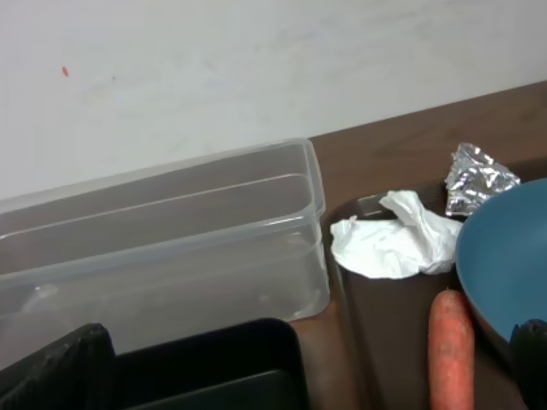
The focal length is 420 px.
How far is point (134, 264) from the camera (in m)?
0.270
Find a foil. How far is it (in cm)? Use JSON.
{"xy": [480, 178], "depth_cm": 39.5}
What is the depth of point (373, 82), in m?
0.600
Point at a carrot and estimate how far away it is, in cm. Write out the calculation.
Position in the image: (450, 323)
Edge pixels: (429, 359), (473, 359)
Apparent size = 473 - 429 = 44 px
Actual size ≈ 2.5 cm
Depth = focal length · actual size / apparent size = 420 · 2.5 / 44 = 23.9 cm
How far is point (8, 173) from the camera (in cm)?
57.6
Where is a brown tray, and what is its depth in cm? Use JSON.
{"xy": [386, 305], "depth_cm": 31.6}
